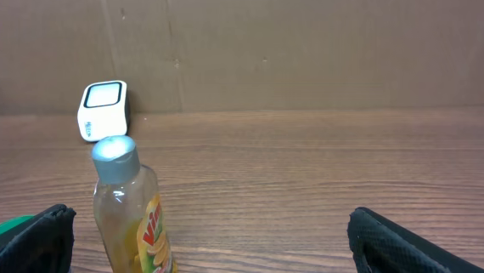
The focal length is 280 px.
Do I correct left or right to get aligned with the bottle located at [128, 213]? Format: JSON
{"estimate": "left"}
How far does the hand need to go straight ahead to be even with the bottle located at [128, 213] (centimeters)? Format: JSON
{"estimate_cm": 8.3}
